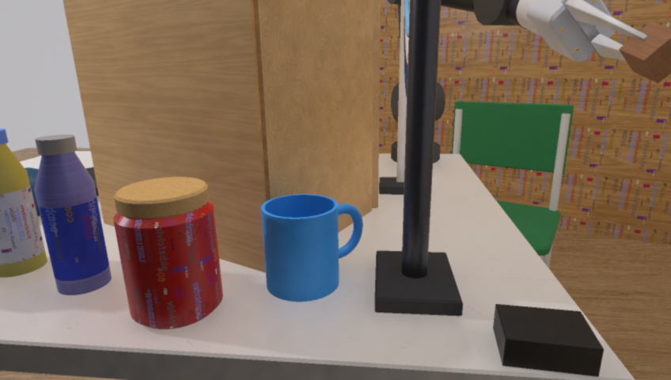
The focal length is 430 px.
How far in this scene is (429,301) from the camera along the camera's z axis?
356mm

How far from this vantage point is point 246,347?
324 millimetres

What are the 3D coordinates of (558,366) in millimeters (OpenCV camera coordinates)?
(151, 120, 291)

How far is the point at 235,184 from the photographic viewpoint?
0.43 meters

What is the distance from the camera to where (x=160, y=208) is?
1.038ft

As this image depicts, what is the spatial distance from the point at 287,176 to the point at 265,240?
0.08 m

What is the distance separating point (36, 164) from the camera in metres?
0.94

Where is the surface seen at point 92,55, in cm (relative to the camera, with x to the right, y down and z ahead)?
(-28.3, -15.7, 49.8)

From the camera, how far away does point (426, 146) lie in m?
0.36

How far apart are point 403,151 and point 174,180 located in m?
0.41

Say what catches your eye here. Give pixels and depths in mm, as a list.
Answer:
- block (650, 52): 391 mm
- bottle (70, 218): 383 mm
- jar (168, 251): 324 mm
- mug (305, 245): 369 mm

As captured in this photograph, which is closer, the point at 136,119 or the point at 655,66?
the point at 655,66

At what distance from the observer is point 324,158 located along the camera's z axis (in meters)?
0.48

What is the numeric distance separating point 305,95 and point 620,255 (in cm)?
244.0

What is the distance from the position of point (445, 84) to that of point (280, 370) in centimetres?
271.7

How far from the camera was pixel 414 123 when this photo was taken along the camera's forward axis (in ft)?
1.16

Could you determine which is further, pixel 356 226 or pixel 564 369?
pixel 356 226

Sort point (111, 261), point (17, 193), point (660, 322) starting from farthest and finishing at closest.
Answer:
point (660, 322) → point (111, 261) → point (17, 193)
